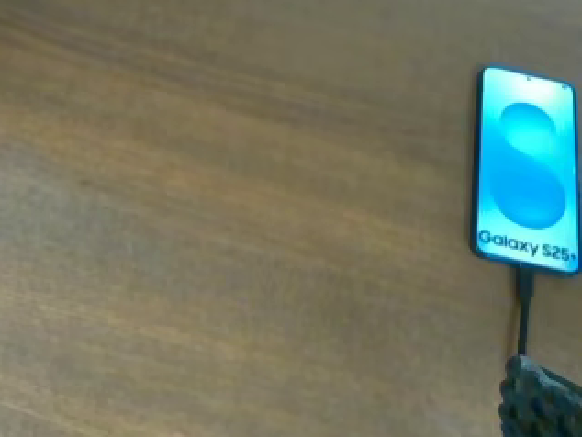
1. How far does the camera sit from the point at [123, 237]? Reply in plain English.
The point at [123, 237] sits 37.6 cm from the camera.
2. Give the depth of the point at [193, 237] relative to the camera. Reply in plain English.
Relative to the camera, the point at [193, 237] sits at a depth of 38.6 cm.
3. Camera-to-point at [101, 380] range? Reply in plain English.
The camera sees the point at [101, 380] at a depth of 34.5 cm.
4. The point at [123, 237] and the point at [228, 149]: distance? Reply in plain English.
Taking depth into account, the point at [123, 237] and the point at [228, 149] are 9.5 cm apart.
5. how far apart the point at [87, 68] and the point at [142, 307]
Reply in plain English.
The point at [87, 68] and the point at [142, 307] are 17.8 cm apart.
